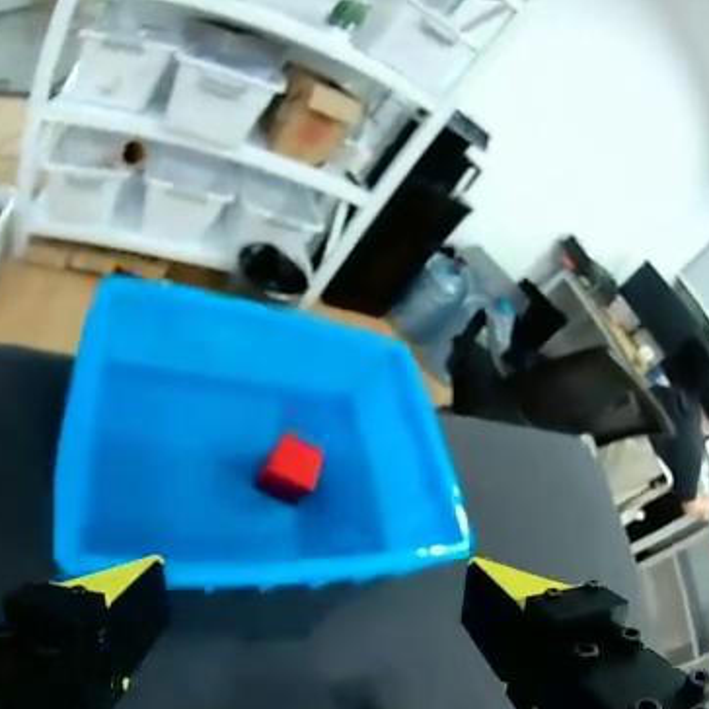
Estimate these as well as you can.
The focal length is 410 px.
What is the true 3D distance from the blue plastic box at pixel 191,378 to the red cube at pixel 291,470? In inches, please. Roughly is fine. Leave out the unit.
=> 4
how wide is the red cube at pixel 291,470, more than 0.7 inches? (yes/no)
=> Yes
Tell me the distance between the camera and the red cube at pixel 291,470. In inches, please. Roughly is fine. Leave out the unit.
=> 10
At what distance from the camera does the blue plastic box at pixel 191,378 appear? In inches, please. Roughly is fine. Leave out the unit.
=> 11
